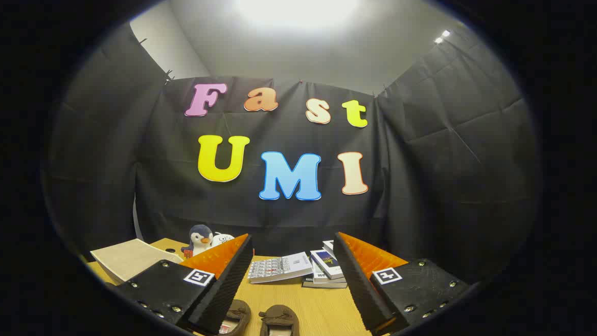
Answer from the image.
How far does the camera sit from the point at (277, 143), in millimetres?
998 millimetres
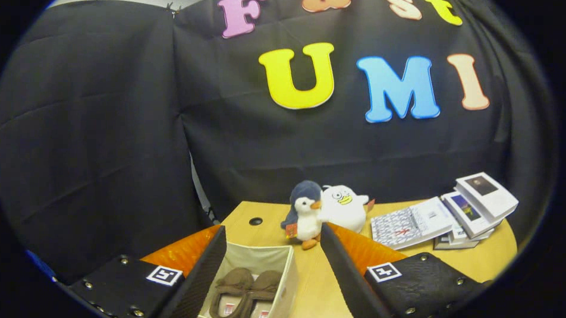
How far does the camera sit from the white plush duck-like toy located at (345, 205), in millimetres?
530 millimetres
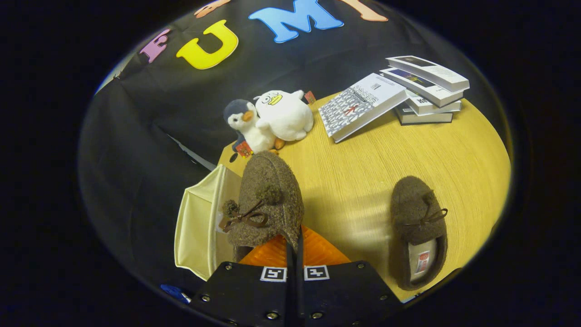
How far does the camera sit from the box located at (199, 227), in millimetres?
310 millimetres
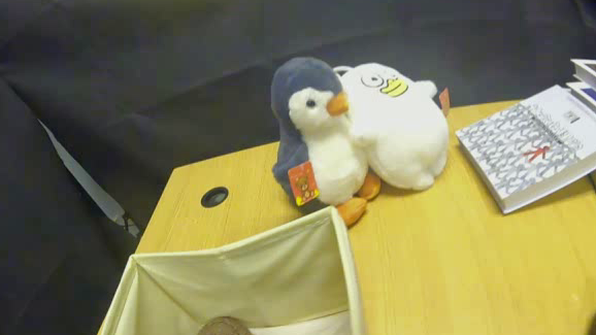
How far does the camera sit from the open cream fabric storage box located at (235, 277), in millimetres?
277 millimetres
